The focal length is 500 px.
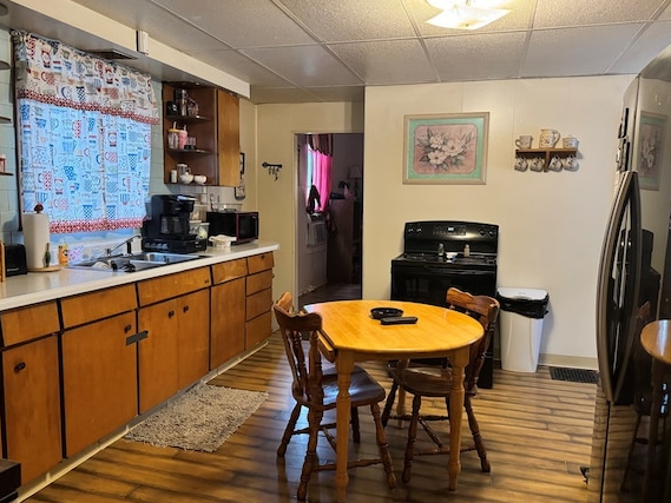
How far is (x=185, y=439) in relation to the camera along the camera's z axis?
276 cm

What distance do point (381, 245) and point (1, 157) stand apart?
2.88m

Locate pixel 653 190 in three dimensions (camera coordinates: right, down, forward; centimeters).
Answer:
(85, -16, 132)

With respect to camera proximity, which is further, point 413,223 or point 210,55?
point 413,223

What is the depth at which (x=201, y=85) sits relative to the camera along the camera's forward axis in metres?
3.94

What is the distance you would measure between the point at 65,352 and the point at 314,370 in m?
1.14

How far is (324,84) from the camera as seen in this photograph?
4.28m

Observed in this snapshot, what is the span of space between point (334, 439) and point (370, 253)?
2.32 m

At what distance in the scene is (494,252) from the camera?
4135mm

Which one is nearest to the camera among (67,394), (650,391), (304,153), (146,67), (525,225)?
(650,391)

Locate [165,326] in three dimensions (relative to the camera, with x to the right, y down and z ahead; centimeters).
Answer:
(-102, 45, 302)

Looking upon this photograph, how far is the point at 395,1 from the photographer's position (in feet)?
8.20

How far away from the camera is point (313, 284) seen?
696cm

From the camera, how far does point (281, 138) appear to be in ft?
17.0

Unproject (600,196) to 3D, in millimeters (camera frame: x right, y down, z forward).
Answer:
(2097, -438, 3907)

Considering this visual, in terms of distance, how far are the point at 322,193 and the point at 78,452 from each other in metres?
4.96

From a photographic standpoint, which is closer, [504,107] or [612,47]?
[612,47]

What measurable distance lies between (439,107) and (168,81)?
2181 mm

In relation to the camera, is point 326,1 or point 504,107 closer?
point 326,1

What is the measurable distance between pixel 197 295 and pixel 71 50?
64.3 inches

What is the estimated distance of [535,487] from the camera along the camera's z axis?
2334 millimetres

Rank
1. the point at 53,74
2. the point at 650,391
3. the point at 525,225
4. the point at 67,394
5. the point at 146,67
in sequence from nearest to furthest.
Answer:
the point at 650,391 < the point at 67,394 < the point at 53,74 < the point at 146,67 < the point at 525,225

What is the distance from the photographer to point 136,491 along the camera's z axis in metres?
2.30
